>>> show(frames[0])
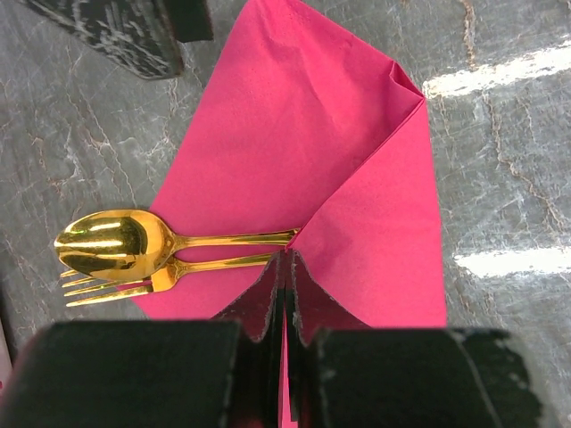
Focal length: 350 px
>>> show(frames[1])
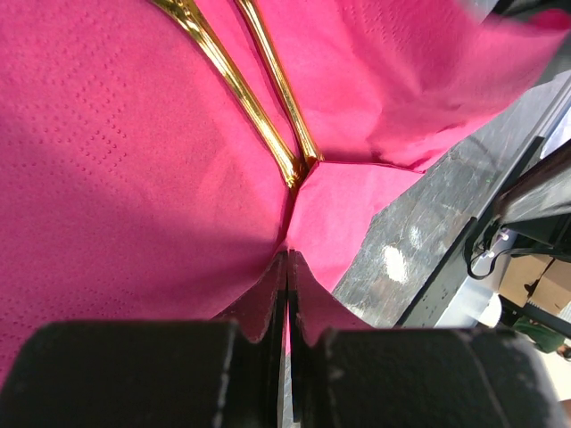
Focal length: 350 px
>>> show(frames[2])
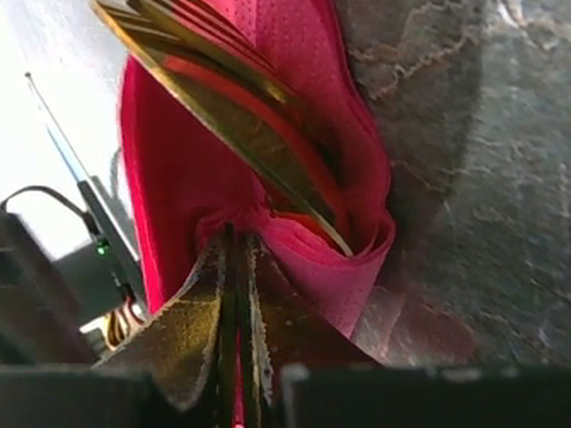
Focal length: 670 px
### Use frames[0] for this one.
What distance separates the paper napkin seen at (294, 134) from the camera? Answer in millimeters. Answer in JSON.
{"estimate_mm": 172}

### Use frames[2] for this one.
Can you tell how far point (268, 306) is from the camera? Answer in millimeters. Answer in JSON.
{"estimate_mm": 101}

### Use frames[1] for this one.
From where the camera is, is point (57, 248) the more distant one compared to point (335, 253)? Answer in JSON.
{"estimate": false}

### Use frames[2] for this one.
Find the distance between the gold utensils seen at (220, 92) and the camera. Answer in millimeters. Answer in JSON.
{"estimate_mm": 91}

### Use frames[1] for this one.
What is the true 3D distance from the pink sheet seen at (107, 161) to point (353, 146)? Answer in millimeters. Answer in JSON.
{"estimate_mm": 99}

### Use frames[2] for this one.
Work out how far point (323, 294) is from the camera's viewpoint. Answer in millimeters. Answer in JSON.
{"estimate_mm": 117}

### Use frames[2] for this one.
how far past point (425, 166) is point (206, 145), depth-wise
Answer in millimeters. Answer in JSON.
{"estimate_mm": 34}

